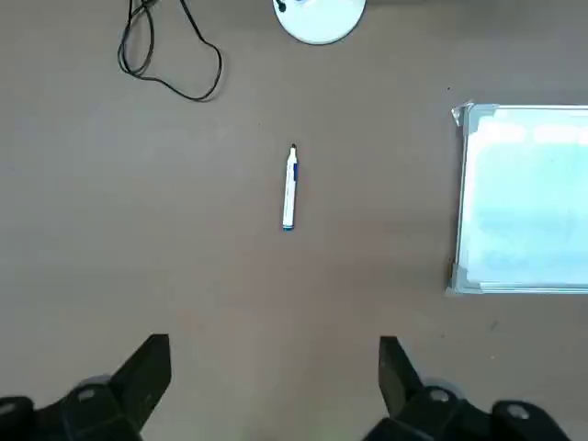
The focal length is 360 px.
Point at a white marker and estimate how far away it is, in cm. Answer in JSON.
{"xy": [292, 161], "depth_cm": 56.3}
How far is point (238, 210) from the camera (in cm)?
58.2
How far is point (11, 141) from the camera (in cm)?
58.0
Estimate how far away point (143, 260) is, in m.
0.598
